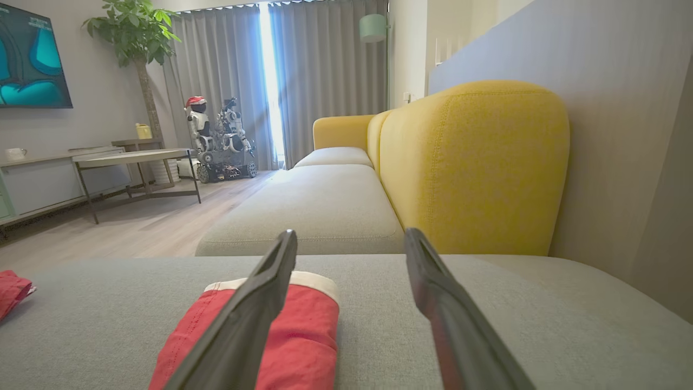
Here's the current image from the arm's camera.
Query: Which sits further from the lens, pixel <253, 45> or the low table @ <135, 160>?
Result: pixel <253, 45>
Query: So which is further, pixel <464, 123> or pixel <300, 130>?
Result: pixel <300, 130>
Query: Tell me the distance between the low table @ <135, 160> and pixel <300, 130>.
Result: about 2.15 meters
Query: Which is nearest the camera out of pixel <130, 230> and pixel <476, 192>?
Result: pixel <476, 192>
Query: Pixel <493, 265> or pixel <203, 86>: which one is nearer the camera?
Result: pixel <493, 265>
